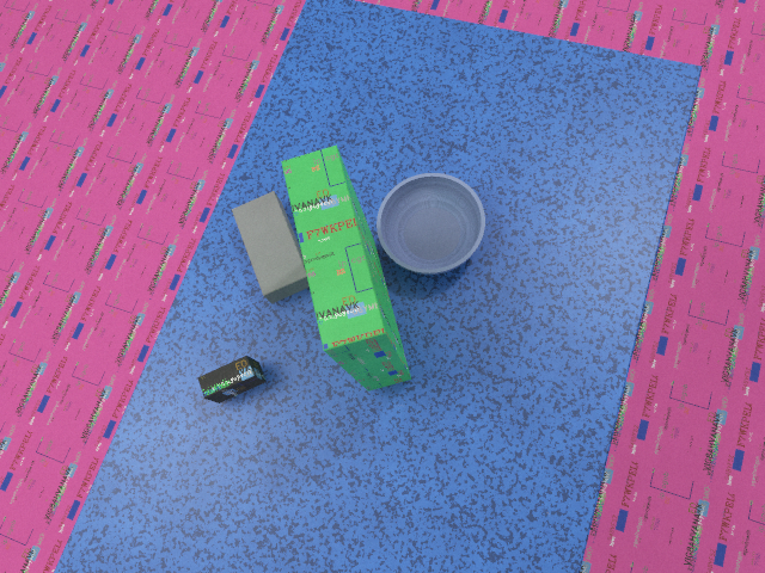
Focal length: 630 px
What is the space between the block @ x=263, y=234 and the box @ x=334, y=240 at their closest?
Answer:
around 31 millimeters
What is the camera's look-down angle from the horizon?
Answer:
around 71°
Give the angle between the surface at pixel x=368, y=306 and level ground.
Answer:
around 0°
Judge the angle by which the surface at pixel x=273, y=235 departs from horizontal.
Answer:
around 0°
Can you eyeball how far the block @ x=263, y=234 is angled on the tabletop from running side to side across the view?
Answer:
around 67°
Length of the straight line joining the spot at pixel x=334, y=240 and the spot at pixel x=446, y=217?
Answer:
around 254 millimeters
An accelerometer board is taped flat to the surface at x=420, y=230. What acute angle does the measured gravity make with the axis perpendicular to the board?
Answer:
around 0°
